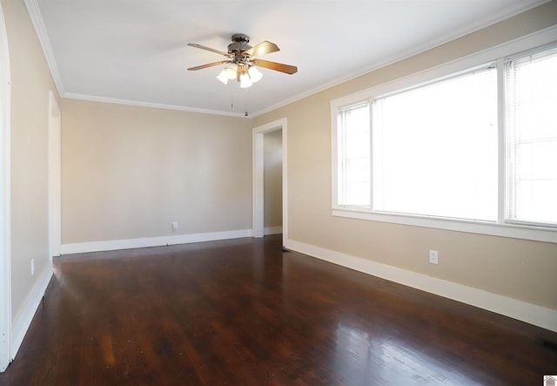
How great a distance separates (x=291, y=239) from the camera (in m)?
5.08

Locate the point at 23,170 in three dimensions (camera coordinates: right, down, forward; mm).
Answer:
(-1999, -178, 2303)

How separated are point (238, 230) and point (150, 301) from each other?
3392 millimetres

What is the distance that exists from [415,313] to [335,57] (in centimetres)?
275

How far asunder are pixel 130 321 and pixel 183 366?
2.87 feet

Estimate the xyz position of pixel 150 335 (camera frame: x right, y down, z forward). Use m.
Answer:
(-0.95, 1.07, 2.19)

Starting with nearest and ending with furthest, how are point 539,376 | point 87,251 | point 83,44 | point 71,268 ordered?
point 539,376 < point 83,44 < point 71,268 < point 87,251

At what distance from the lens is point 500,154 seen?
252 centimetres

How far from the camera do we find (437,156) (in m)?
3.05

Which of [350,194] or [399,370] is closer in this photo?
[399,370]

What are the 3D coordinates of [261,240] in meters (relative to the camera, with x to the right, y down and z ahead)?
(-0.35, 0.96, 5.97)

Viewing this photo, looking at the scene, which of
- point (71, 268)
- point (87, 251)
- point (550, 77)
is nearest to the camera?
point (550, 77)

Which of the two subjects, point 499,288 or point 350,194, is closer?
point 499,288

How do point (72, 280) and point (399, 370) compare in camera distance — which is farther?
point (72, 280)

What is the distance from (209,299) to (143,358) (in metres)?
1.00

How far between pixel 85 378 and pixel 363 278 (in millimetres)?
2800

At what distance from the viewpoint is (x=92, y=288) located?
125 inches

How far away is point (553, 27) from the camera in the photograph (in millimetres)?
2217

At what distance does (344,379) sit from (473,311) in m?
1.62

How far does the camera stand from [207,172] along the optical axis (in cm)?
586

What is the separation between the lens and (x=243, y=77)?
3055mm

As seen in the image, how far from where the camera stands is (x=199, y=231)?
5770 mm

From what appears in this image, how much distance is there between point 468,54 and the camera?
272 centimetres
